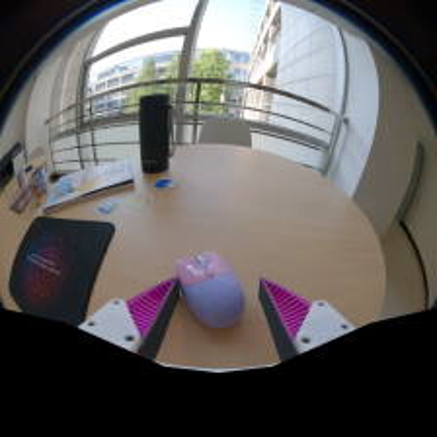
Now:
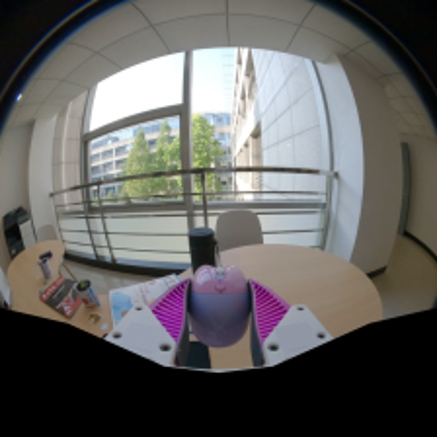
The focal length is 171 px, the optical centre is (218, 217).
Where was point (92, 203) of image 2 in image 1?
[84, 118]
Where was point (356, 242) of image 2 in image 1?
[354, 194]
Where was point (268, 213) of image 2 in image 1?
[264, 134]
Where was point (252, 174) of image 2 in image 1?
[254, 92]
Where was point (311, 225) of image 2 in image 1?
[309, 161]
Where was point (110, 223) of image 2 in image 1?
[98, 134]
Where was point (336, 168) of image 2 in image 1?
[347, 114]
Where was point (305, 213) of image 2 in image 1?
[305, 146]
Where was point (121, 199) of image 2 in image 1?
[112, 109]
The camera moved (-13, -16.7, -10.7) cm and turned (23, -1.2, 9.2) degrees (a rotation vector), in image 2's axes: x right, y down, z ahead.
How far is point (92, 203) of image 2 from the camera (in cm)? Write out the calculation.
Same point in image 1: (84, 118)
Lens distortion: too large to triangulate
Depth ≈ 181.0 cm
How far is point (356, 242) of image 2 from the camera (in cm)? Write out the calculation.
Same point in image 1: (354, 194)
Lens distortion: too large to triangulate
Depth ≈ 114.4 cm
